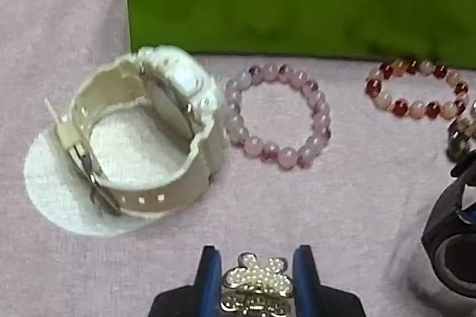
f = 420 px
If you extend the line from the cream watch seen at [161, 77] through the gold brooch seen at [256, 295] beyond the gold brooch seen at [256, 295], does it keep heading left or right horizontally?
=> right
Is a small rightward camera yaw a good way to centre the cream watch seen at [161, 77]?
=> no
